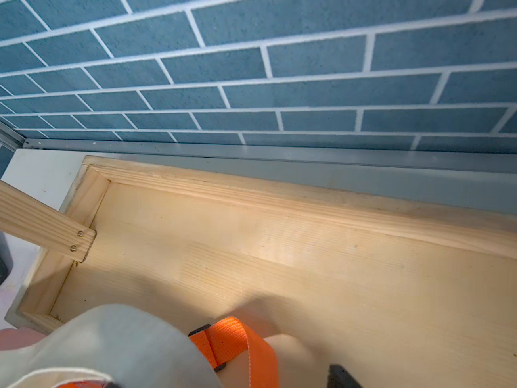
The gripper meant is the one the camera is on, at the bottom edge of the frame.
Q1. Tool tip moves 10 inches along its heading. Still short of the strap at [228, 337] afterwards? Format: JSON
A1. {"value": false}

